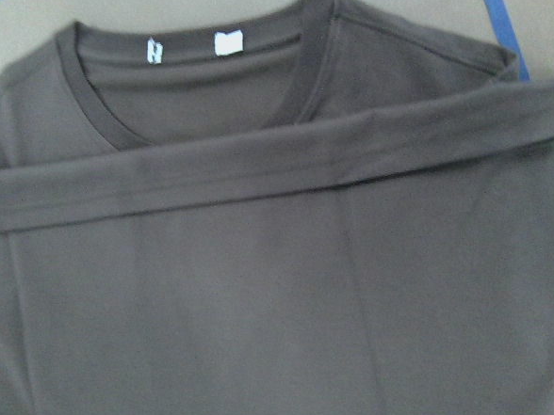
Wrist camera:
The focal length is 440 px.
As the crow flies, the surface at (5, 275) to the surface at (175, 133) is 0.176 meters.
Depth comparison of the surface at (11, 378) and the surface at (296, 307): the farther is the surface at (11, 378).
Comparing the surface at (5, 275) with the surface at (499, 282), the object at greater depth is the surface at (5, 275).
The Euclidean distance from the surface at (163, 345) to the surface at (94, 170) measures 0.132 meters.
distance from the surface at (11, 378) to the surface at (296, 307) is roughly 0.229 meters
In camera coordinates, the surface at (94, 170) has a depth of 0.304 meters.
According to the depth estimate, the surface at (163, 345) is 0.302 meters from the camera.
